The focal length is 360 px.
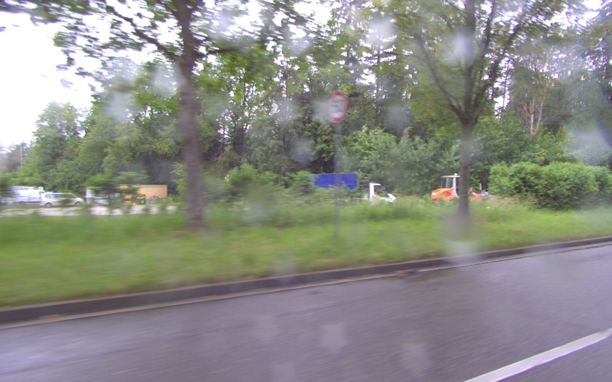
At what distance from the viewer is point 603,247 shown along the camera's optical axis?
8975 millimetres

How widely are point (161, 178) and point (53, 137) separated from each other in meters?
19.5

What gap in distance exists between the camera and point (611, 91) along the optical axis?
3626 cm

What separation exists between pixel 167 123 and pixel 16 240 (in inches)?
2255

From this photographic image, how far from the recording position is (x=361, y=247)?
6.71m

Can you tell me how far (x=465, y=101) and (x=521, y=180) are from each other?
9.90 meters

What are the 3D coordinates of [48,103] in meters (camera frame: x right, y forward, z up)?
(-47.05, 64.49, 15.44)

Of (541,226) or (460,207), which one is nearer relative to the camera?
(541,226)

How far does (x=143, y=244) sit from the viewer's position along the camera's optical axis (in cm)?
637

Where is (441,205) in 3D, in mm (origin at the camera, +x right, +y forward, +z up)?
(4876, 13048, -488)

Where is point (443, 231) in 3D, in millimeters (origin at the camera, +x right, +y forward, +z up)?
(3269, 8640, -934)

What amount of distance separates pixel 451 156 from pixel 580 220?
66.1 ft

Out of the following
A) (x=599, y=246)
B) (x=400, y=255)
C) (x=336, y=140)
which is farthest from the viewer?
(x=336, y=140)

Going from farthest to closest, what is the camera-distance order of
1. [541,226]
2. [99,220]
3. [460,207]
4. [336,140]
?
[336,140], [460,207], [541,226], [99,220]

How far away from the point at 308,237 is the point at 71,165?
2266 inches

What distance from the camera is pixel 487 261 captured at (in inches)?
291

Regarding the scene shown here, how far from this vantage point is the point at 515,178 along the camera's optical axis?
19.3 m

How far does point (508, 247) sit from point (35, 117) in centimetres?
7625

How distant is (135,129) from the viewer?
160 ft

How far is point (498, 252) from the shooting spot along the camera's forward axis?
26.6 ft

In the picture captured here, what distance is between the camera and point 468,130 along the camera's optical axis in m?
12.1

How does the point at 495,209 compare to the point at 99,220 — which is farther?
the point at 495,209

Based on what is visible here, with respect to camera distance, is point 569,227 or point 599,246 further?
point 569,227
